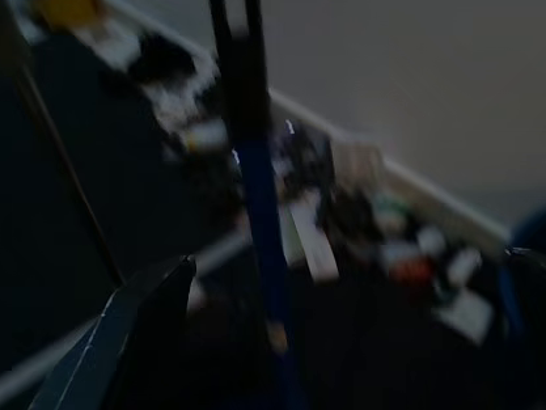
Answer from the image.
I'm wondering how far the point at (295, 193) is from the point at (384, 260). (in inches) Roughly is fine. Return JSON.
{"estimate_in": 8}

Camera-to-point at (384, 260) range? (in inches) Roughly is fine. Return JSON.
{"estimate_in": 34}

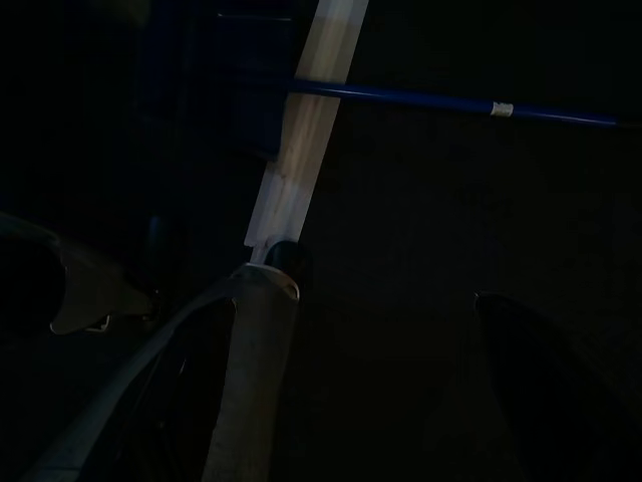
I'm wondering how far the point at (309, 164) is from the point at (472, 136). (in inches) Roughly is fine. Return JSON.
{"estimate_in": 9}

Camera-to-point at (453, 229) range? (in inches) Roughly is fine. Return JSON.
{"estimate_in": 23}

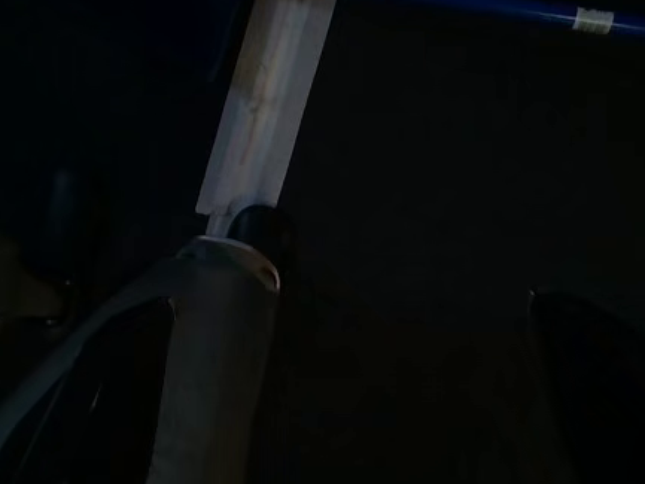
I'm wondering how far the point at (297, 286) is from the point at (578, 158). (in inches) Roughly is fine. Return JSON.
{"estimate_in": 12}

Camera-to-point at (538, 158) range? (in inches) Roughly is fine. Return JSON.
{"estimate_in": 23}

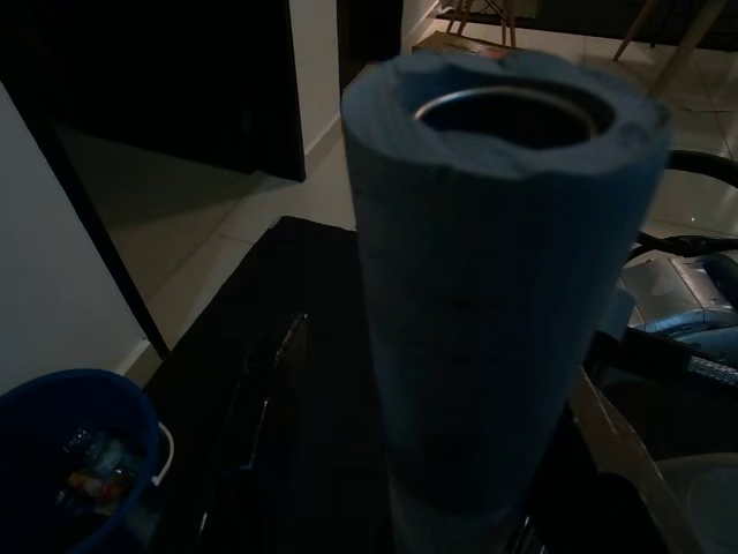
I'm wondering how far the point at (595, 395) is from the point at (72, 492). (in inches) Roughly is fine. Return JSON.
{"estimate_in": 35}

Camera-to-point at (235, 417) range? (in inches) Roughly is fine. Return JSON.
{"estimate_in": 3}

